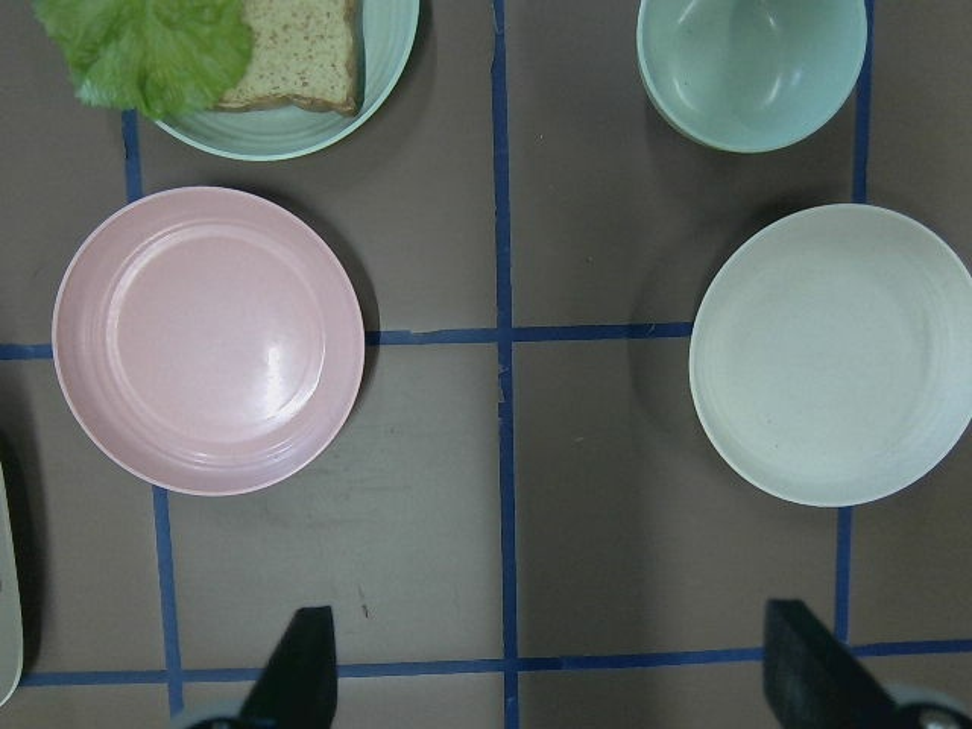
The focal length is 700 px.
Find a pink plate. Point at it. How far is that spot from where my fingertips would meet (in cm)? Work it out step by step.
Where the fingertips would meet: at (544, 619), depth ≈ 16.0 cm
Pink plate: at (210, 333), depth ≈ 47.5 cm
Ahead = object depth - fingertip depth = 47.5 - 16.0 = 31.5 cm
Right of the fingertips ≈ -20.1 cm
Down from the fingertips ≈ -8.0 cm
Straight-line distance = √(ahead² + right² + down²) = √(31.5² + (-20.1)² + (-8.0)²) = 38.2 cm
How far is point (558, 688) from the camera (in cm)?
51.4
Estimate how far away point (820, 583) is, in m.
0.510
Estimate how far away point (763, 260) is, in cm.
46.5
